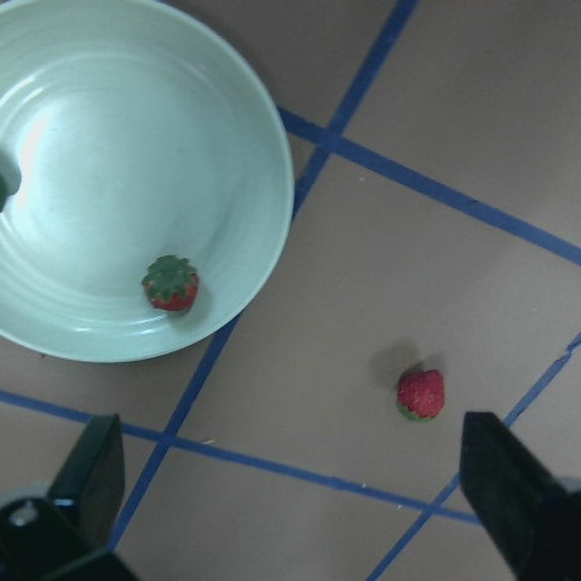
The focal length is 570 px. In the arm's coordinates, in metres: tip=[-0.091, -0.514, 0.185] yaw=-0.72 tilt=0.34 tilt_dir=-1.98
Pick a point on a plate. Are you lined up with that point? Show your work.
Plate: at (133, 133)
Where the gripper would land: (241, 200)
Offset right in the picture ≈ -0.054 m
Offset up in the picture ≈ 0.038 m
Picture right, in the arm's axes = (cos(yaw), sin(yaw)) = (cos(-0.72), sin(-0.72)) = (0.752, -0.659)
Picture up, in the arm's axes = (-sin(yaw), cos(yaw)) = (0.659, 0.752)
Move = offset right · picture right + offset up · picture up = -0.054 · (0.752, -0.659) + 0.038 · (0.659, 0.752) = (-0.016, 0.064) m
Target = tip + move = (-0.091, -0.514) + (-0.016, 0.064) = (-0.107, -0.450) m
Distance to move = √((-0.016)² + 0.064²) = 0.066 m
Lined up (within 0.02 m)? 0.066 ≥ 0.02, so no
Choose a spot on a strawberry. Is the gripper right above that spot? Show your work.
Strawberry: at (171, 283)
Where the gripper would land: (241, 200)
Offset right in the picture ≈ -0.041 m
Offset up in the picture ≈ -0.038 m
Picture right, in the arm's axes = (cos(yaw), sin(yaw)) = (cos(-0.72), sin(-0.72)) = (0.752, -0.659)
Picture up, in the arm's axes = (-sin(yaw), cos(yaw)) = (0.659, 0.752)
Move = offset right · picture right + offset up · picture up = -0.041 · (0.752, -0.659) + (-0.038) · (0.659, 0.752) = (-0.056, -0.002) m
Target = tip + move = (-0.091, -0.514) + (-0.056, -0.002) = (-0.147, -0.516) m
Distance to move = √((-0.056)² + (-0.002)²) = 0.056 m
Lined up (within 0.02 m)? 0.056 ≥ 0.02, so no
